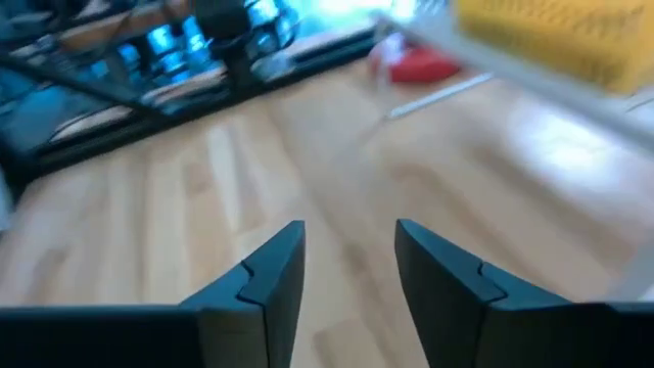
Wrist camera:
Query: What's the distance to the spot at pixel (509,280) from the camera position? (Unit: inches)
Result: 2.7 inches
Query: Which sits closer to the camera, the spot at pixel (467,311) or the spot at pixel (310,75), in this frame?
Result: the spot at pixel (467,311)
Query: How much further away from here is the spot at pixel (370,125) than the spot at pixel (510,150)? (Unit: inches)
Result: 3.3 inches
